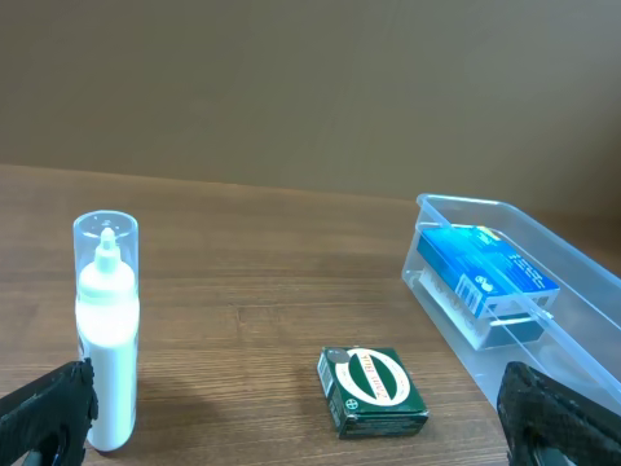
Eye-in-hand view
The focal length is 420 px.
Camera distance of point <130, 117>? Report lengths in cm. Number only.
53.7
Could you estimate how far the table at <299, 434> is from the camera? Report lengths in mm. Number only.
284
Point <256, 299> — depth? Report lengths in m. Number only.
0.400
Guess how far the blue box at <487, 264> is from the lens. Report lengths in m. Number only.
0.389
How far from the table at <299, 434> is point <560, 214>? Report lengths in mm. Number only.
745
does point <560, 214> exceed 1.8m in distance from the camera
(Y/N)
N.
